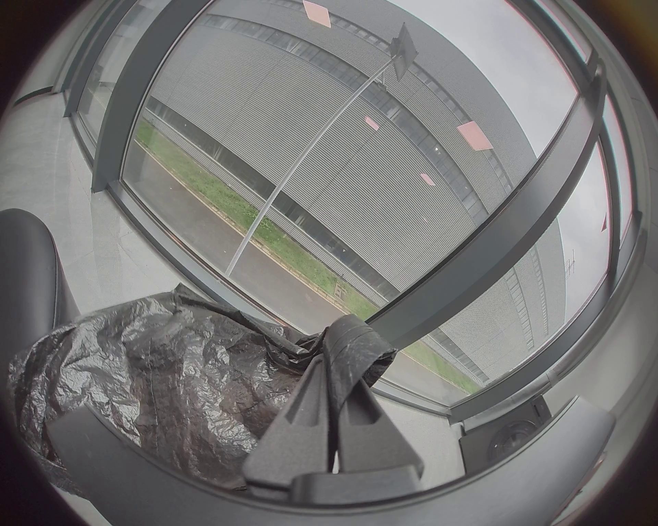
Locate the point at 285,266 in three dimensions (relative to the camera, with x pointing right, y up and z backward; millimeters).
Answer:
(-164, -7, -649)

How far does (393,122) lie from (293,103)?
0.28m

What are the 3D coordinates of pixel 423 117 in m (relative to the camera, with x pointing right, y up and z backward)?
(0.264, 0.416, -0.377)

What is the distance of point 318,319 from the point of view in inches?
28.46

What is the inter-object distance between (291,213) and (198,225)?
0.39m

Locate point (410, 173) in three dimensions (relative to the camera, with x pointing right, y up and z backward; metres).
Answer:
(0.230, 0.260, -0.447)

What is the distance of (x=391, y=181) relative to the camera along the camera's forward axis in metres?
0.46

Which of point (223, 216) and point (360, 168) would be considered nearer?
point (360, 168)

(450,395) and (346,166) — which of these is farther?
(450,395)

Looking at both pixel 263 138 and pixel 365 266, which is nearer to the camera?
pixel 263 138

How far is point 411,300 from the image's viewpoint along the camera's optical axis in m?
0.58

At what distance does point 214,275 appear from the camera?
0.68 m

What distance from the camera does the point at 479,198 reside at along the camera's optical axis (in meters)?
0.46

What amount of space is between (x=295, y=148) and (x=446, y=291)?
0.62 meters

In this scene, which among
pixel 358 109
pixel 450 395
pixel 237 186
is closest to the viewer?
pixel 358 109

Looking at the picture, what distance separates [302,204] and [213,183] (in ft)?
1.12

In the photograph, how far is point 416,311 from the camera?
1.755 feet

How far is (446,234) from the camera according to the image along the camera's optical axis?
521mm

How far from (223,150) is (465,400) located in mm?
2297

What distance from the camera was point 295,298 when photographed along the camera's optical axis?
0.68m

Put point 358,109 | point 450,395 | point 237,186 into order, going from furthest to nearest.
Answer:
1. point 450,395
2. point 237,186
3. point 358,109

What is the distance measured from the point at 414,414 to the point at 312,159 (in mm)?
1550

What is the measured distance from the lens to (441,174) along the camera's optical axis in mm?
438
